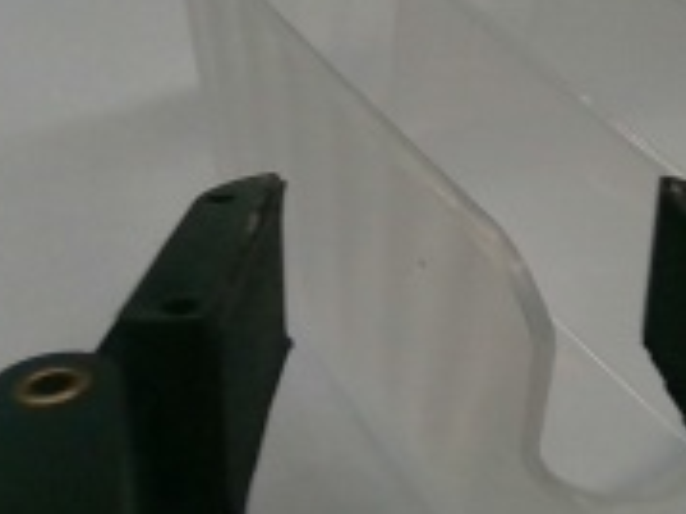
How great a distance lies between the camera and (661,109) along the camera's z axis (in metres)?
0.22

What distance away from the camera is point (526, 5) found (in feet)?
0.79

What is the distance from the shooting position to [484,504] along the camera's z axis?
0.15 meters

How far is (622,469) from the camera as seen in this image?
18.2 cm

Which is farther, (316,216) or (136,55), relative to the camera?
(136,55)

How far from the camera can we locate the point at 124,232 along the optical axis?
219 millimetres

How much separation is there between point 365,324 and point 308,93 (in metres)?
0.05

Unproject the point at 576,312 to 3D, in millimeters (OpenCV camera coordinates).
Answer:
(59, 14, 208)

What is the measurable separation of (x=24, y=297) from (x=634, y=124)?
166mm

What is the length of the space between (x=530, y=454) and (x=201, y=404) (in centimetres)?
6.2

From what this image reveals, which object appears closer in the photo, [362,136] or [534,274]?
[362,136]

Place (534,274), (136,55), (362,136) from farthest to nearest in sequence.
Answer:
(136,55) → (534,274) → (362,136)

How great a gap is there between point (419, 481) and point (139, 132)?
133 millimetres

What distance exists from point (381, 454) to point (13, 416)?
0.403 ft

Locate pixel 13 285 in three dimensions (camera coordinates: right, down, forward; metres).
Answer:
(-0.079, 0.007, 0.205)

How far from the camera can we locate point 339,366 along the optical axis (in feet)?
0.61

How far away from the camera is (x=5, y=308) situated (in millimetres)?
201

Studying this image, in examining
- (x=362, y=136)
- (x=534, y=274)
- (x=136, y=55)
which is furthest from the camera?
(x=136, y=55)

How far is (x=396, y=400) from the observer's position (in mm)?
163

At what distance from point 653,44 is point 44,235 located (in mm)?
165

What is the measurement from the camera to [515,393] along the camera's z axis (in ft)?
0.38

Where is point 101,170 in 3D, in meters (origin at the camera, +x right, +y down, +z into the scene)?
(-0.066, -0.024, 0.233)

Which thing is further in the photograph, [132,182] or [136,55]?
[136,55]
